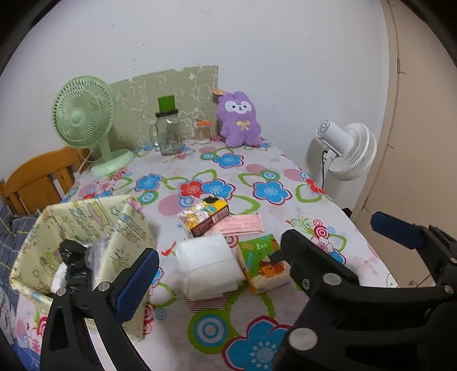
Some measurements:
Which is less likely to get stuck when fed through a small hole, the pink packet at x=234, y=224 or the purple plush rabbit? the pink packet
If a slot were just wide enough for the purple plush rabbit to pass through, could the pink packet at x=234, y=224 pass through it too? yes
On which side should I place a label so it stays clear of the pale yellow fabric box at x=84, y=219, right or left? right
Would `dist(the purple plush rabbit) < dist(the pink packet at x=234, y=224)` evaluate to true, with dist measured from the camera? no
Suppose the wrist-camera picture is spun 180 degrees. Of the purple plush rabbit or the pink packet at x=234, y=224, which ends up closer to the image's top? the pink packet
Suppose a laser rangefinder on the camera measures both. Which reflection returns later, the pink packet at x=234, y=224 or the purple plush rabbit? the purple plush rabbit
